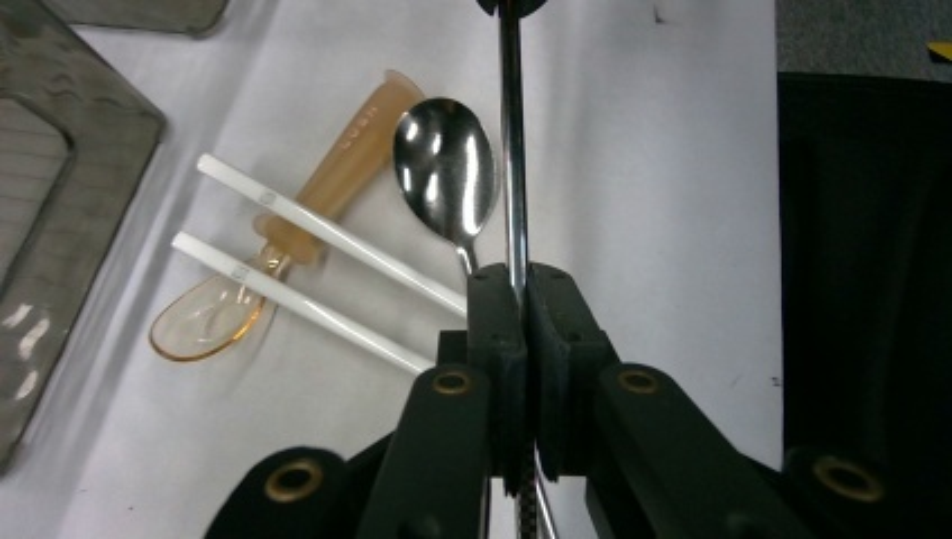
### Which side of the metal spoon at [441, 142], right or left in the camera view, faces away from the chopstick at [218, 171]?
Right.

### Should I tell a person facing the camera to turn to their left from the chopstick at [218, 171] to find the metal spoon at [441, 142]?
Yes.

